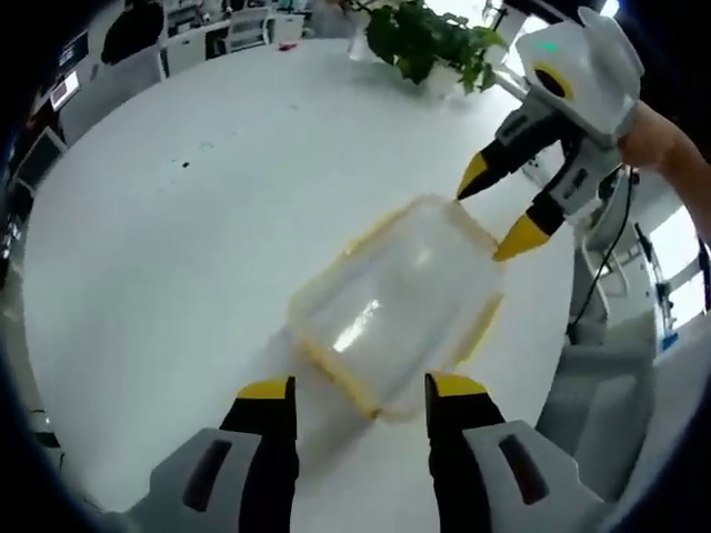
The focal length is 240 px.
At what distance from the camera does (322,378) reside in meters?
0.181

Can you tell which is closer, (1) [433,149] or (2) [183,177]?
(2) [183,177]

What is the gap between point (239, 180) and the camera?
24.4 cm

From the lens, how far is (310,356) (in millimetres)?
186

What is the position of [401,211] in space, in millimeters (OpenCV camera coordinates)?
(48, -66, 275)

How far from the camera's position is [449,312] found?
23.4 cm

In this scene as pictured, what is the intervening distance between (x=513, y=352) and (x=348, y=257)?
0.230 m

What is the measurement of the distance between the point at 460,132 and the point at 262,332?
0.520 meters

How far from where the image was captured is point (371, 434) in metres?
0.167

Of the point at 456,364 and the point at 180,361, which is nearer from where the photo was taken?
the point at 180,361

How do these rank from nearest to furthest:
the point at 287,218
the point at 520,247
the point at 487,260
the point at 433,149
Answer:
the point at 520,247, the point at 287,218, the point at 487,260, the point at 433,149

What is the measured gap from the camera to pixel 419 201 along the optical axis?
29.0cm

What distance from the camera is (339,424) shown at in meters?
0.166

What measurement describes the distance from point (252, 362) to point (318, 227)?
14.7cm

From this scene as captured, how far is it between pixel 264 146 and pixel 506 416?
463 millimetres

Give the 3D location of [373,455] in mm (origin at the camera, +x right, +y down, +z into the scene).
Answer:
(11, 167, 159)

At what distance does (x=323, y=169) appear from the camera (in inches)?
10.92
